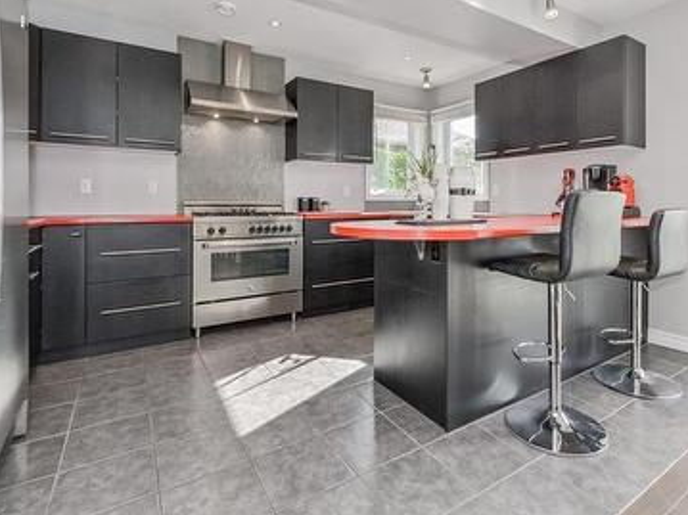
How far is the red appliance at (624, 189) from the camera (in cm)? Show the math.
Edge pixels: (625, 173), (625, 208)
Physical span: about 27.0 cm
Span in the image = 208 - 173 = 35 px
Focal length: about 400 px
Distance from the camera = focal length * physical span / span in the image = 400 * 27.0 / 35 = 308.6 cm
